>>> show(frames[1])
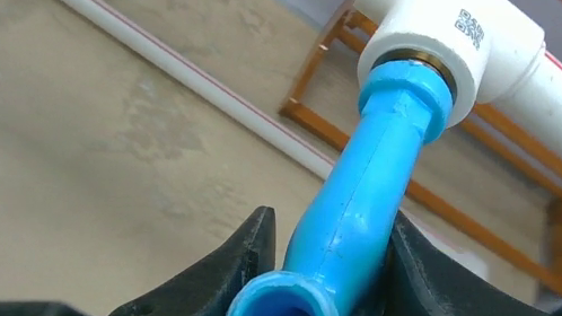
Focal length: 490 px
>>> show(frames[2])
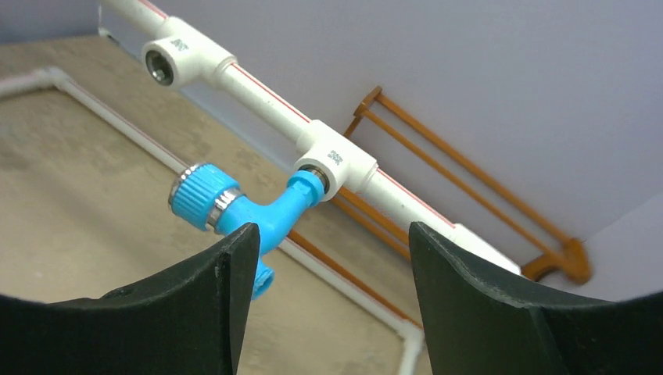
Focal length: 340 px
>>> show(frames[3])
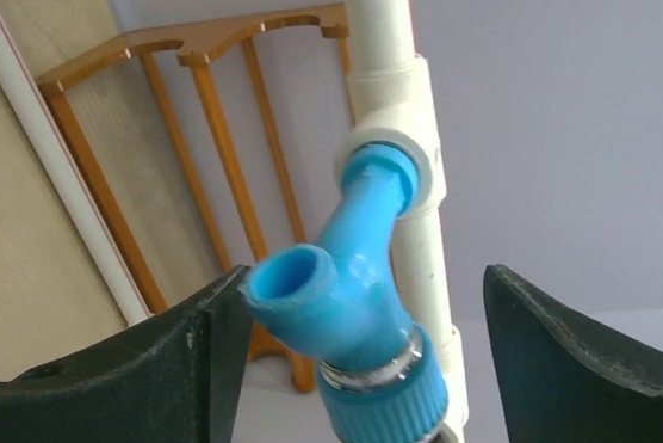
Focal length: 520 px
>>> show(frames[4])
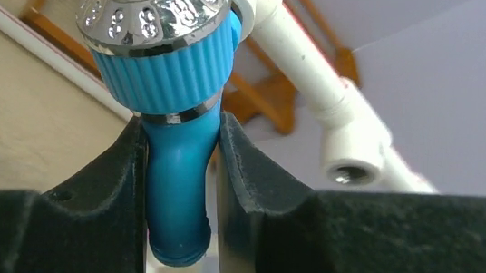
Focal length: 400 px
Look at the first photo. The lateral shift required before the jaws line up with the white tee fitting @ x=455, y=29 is 4 centimeters right.
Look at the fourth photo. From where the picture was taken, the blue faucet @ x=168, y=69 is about 9 centimeters away.
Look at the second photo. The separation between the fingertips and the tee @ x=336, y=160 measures 11 centimeters.
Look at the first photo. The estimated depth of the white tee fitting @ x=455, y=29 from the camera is 15 centimeters.
